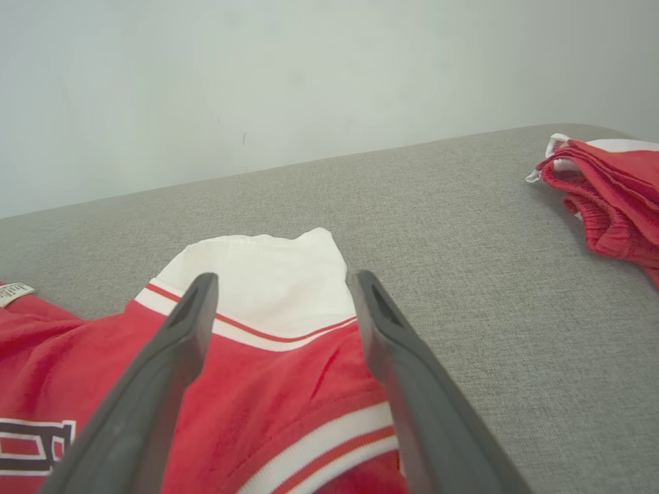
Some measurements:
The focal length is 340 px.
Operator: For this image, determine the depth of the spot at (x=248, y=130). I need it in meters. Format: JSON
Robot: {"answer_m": 0.570}
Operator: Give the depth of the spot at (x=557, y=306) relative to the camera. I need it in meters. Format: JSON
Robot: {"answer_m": 0.200}
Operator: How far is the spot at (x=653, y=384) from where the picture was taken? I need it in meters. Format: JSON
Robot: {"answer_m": 0.161}
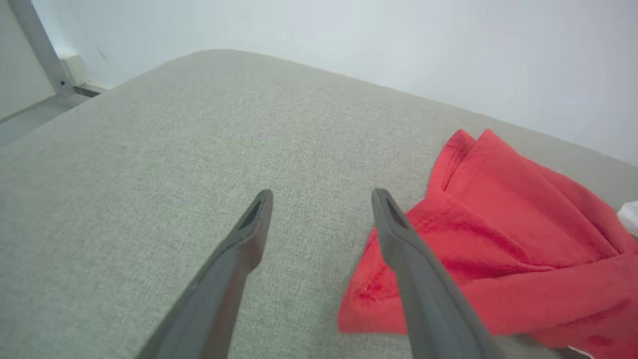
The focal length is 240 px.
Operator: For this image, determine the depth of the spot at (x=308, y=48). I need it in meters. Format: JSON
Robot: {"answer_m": 0.555}
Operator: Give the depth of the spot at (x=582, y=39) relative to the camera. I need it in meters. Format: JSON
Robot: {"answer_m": 0.432}
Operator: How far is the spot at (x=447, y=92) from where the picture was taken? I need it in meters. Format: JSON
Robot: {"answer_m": 0.552}
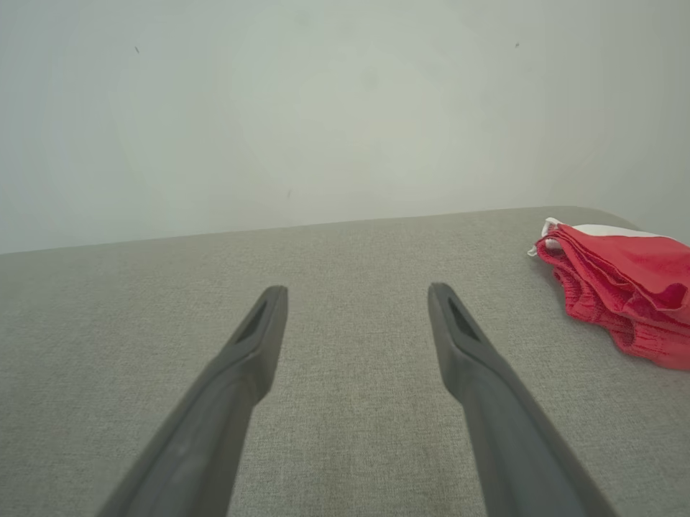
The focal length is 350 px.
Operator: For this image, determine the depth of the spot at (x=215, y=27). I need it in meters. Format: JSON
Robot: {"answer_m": 0.550}
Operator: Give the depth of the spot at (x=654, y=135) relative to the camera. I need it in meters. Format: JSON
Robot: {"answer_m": 0.565}
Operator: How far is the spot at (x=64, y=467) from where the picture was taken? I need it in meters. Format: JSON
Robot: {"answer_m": 0.210}
